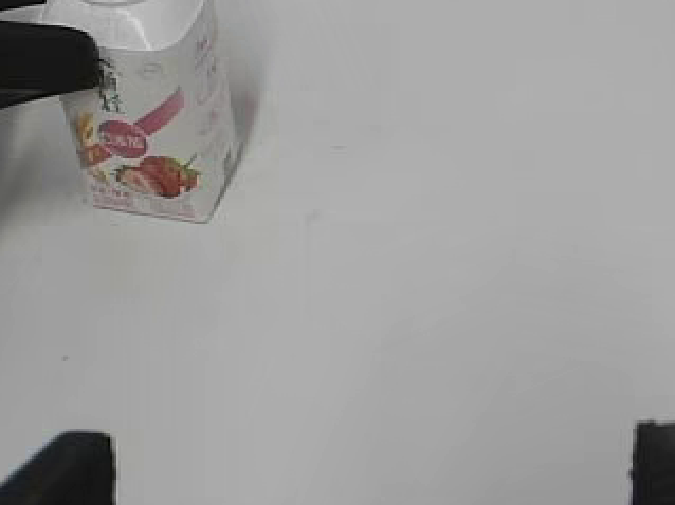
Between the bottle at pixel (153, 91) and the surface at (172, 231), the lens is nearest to the bottle at pixel (153, 91).
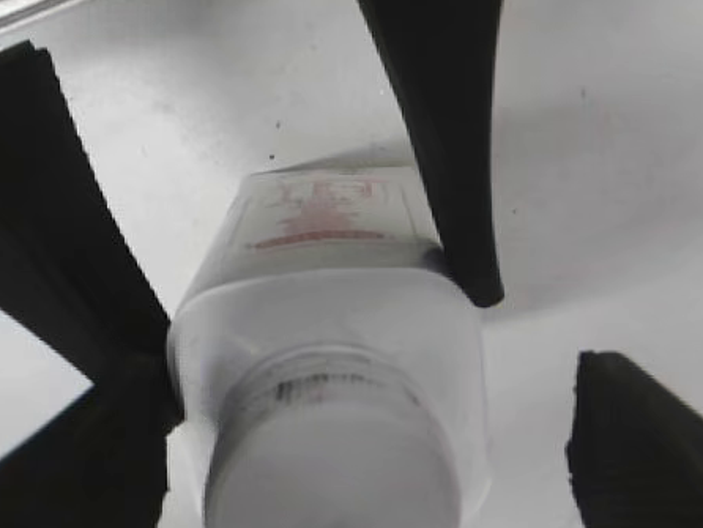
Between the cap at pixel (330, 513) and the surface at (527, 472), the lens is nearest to the cap at pixel (330, 513).
